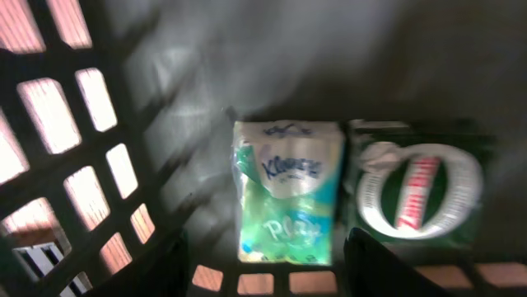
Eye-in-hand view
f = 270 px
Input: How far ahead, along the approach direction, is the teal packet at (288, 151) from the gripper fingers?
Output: 38 millimetres.
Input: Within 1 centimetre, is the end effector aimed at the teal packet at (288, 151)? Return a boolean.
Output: False
